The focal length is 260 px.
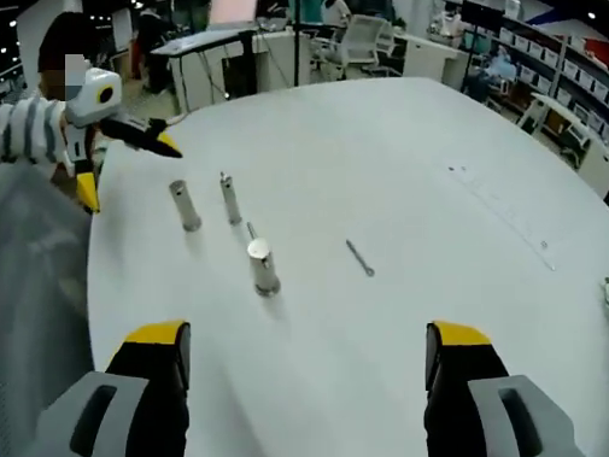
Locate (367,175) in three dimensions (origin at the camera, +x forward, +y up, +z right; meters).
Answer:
(0.372, 0.079, 0.095)

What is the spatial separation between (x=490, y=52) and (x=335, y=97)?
13.368 ft

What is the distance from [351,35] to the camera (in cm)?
176.5

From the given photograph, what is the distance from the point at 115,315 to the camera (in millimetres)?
211

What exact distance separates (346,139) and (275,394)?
0.41m

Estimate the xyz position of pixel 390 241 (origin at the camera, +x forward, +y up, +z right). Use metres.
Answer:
(0.290, -0.016, 0.101)

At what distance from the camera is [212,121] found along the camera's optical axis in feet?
1.64

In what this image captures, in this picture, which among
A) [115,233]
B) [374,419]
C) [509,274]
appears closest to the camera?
[374,419]

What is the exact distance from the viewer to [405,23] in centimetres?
279.3

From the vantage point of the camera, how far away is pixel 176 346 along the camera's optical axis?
82mm

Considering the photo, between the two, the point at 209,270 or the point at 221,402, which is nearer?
the point at 221,402

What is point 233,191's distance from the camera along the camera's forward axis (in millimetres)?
267

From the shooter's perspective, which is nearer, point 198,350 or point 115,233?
point 198,350

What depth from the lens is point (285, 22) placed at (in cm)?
198.9

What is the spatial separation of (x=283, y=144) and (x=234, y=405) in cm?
39.4

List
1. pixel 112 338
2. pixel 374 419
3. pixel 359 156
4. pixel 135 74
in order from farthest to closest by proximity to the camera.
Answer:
pixel 135 74, pixel 359 156, pixel 112 338, pixel 374 419

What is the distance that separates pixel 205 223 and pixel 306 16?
1.84 metres

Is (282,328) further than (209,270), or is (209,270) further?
(209,270)

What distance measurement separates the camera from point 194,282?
0.815 ft

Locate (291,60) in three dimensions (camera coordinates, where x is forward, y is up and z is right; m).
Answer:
(1.760, 1.360, -0.104)

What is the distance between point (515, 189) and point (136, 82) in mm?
5317

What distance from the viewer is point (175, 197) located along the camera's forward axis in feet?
0.82

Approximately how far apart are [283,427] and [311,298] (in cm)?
12.7
